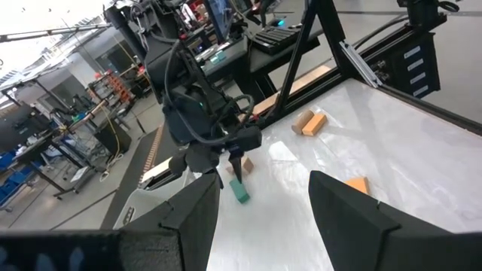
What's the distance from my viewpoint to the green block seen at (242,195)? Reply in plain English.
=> From the lens, the green block seen at (242,195) is about 51.5 cm away.
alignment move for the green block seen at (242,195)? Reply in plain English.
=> To face the green block seen at (242,195) head-on, the hand should translate 1.4 cm left and 23.5 cm down.
